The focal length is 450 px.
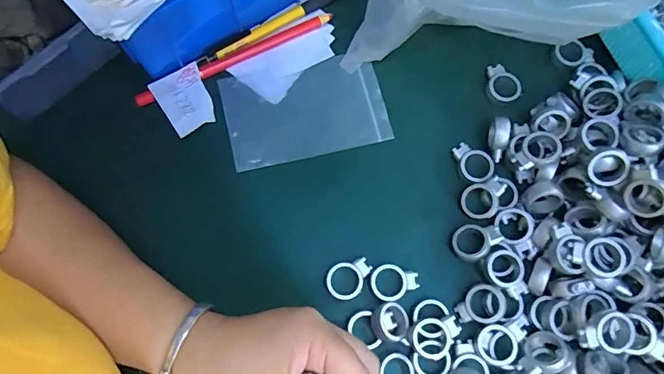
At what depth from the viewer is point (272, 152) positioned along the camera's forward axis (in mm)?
344

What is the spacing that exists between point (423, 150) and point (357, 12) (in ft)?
0.412

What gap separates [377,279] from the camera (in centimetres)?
31.6

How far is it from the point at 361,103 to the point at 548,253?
0.175 m

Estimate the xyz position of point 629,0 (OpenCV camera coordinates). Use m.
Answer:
(0.156, -0.098, 0.236)

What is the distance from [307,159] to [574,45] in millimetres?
234

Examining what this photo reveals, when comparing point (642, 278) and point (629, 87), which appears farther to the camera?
point (629, 87)

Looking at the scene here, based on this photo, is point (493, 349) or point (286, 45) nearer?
point (493, 349)

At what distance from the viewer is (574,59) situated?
36.2 cm

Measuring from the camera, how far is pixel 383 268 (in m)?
0.318

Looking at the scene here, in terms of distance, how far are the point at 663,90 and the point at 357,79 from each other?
215mm

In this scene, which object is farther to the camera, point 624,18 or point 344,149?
point 344,149

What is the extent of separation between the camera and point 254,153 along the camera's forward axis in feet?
1.123

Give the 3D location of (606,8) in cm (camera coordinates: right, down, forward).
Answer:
(14.4, -9.4, 23.7)

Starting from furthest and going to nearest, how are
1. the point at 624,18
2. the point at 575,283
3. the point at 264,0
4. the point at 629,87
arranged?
the point at 264,0
the point at 629,87
the point at 575,283
the point at 624,18

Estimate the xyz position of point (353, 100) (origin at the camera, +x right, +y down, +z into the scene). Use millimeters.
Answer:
(17, -68, 356)

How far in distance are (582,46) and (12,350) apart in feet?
1.374

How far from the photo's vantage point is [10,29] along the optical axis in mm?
308

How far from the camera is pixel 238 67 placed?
363 mm

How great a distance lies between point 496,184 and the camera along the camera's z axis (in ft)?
1.061

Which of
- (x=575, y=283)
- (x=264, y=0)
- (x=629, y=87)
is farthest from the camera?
(x=264, y=0)

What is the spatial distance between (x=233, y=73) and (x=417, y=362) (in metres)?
0.257

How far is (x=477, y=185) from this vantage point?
1.086 ft
